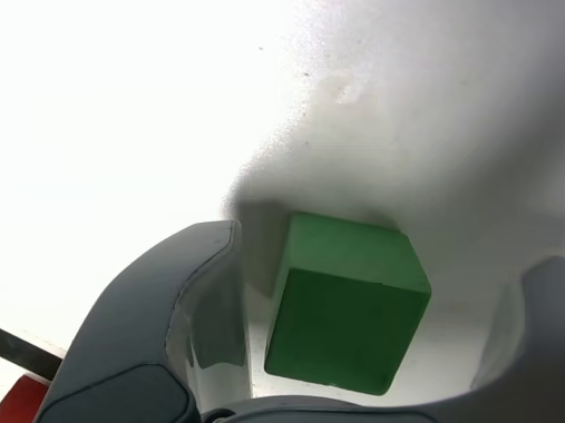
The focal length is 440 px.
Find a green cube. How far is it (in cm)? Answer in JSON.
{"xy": [352, 295], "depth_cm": 12.0}
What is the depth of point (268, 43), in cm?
12.8
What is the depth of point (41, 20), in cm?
13.3
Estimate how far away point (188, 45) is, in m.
0.13
